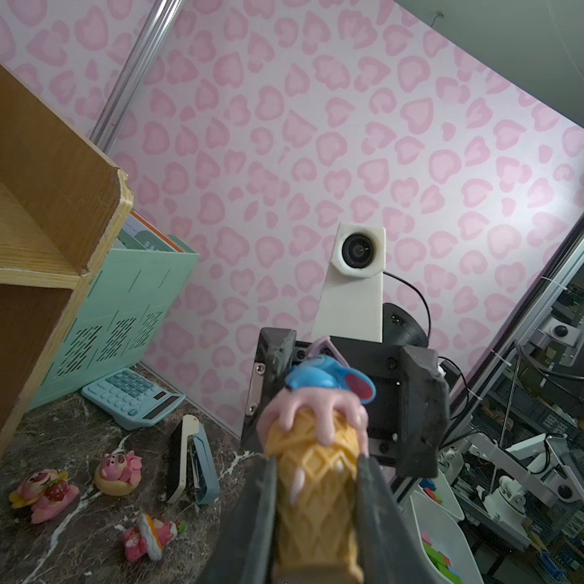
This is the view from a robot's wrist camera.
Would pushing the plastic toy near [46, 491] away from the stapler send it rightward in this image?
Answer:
no
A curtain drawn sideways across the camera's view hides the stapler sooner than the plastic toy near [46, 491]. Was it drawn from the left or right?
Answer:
right
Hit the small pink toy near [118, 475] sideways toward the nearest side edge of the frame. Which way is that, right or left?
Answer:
left
